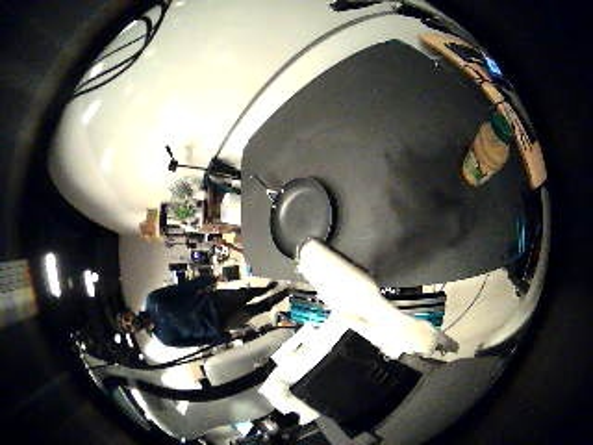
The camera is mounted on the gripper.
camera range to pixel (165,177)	111.5 cm
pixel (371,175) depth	33.6 cm
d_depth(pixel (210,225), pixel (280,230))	84.3 cm
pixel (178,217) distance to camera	124.4 cm
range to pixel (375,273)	30.7 cm
